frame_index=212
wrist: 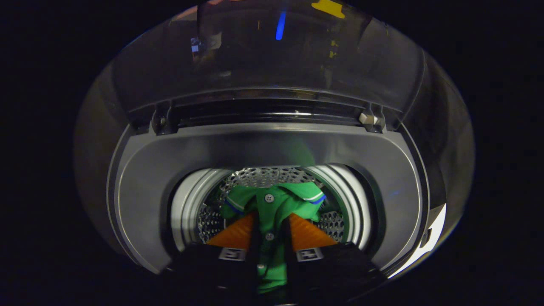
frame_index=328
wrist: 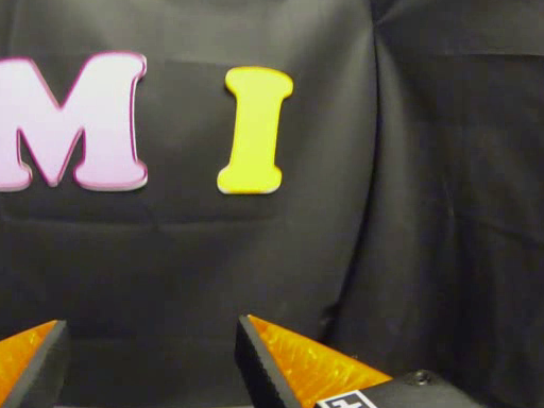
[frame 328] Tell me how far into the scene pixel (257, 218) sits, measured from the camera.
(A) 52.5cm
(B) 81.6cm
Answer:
B
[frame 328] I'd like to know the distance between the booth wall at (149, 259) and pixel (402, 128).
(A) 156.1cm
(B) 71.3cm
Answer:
B
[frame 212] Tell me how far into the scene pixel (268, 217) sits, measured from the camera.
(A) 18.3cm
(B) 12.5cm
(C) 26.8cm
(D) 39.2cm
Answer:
B
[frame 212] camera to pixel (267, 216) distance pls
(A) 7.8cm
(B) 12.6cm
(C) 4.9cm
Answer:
B
